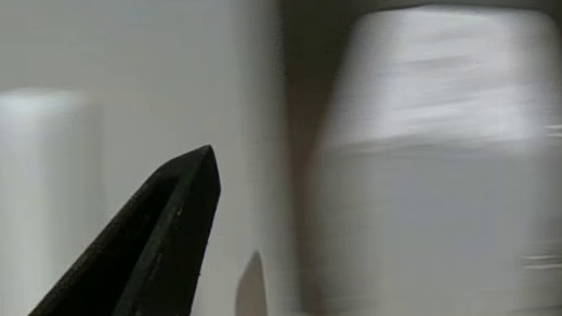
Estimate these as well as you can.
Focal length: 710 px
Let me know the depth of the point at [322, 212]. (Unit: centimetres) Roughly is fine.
I'd estimate 16 centimetres.
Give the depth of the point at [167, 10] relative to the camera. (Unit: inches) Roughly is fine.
About 6 inches.
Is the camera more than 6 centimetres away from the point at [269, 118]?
Yep.
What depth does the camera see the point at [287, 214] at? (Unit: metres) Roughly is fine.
Roughly 0.16 metres from the viewpoint.
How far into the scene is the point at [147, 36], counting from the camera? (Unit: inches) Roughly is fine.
About 6 inches from the camera.
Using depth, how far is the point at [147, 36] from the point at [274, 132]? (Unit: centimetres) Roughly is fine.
Somewhere around 3 centimetres.
